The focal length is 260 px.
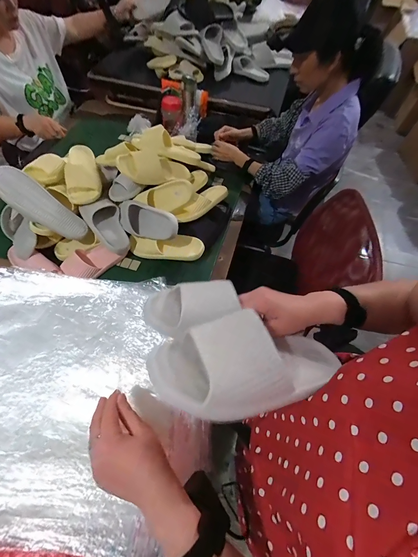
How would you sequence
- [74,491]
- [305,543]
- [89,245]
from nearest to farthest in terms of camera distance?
[305,543] < [74,491] < [89,245]

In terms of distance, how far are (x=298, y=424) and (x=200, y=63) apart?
1.810m

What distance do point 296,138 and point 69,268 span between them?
40.65 inches

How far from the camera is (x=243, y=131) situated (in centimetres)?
127.8

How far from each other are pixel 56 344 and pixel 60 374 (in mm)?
54

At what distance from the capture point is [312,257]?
1080 mm

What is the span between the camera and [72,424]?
0.389 metres

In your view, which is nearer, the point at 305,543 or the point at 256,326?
the point at 305,543

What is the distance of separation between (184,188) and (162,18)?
1248 millimetres

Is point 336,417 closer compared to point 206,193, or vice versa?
point 336,417

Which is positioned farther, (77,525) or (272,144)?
(272,144)

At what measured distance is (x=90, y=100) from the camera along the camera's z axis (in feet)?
5.219

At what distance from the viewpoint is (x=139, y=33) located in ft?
4.980

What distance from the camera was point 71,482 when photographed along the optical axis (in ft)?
1.160

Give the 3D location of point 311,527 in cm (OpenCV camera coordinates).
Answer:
(8.8, 21.4, 22.1)

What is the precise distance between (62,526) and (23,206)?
2.533 ft

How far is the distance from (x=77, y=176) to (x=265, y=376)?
868 mm

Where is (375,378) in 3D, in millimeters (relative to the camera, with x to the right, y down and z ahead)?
(161, 96, 249)

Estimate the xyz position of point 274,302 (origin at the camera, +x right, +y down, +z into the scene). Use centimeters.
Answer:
(9.2, 3.4, 36.0)

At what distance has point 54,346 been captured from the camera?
0.447 m

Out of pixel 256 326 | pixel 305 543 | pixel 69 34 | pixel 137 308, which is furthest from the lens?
pixel 69 34

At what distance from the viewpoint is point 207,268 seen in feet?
3.260

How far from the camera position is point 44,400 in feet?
1.331
